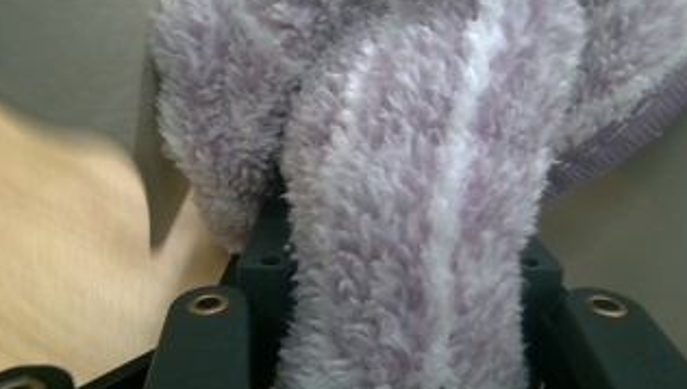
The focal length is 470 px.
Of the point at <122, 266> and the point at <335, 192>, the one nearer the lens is the point at <335, 192>.
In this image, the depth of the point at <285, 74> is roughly 8.1 centimetres.
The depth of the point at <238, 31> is 7.9 centimetres.
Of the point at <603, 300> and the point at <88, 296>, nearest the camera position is the point at <603, 300>.
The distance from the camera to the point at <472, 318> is 6.7 centimetres.
